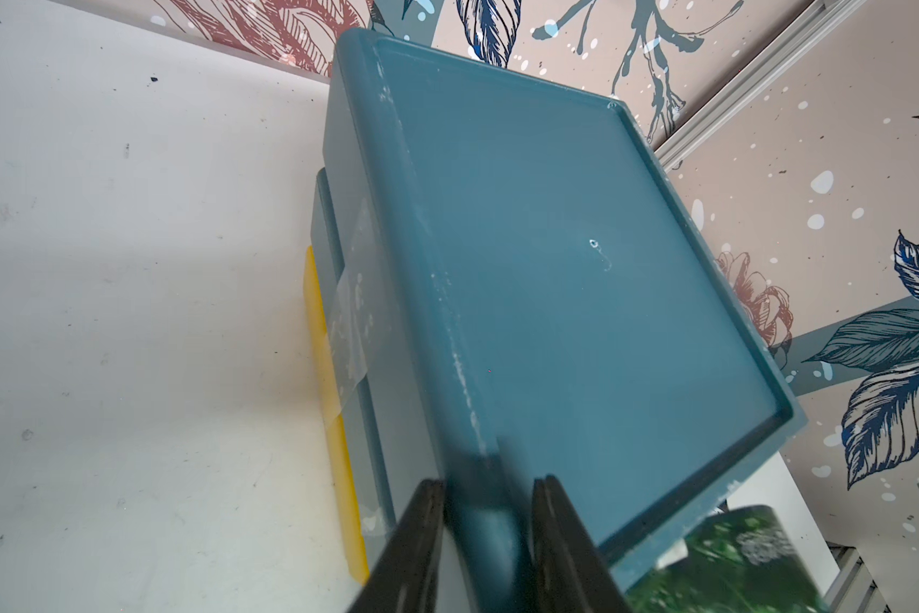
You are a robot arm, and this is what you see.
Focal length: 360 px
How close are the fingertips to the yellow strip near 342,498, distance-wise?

approximately 20 centimetres

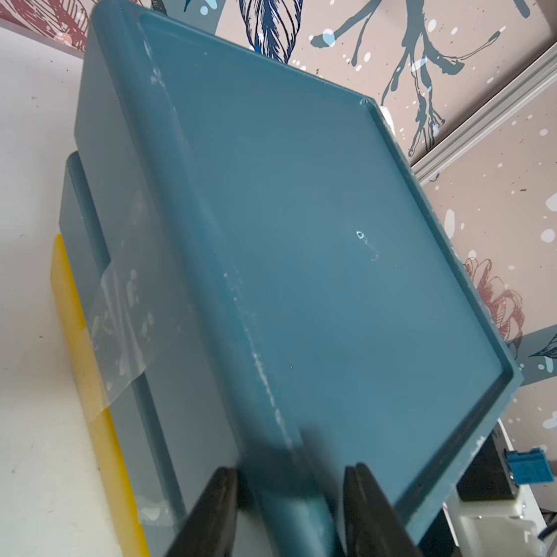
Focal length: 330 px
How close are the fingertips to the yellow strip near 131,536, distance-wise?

approximately 19 centimetres

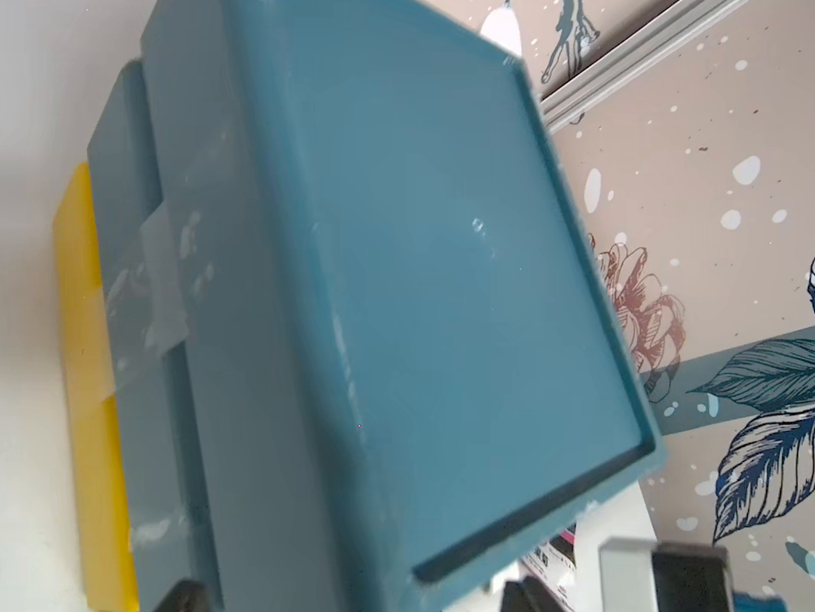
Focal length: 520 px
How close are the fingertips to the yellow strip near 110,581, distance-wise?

approximately 18 centimetres

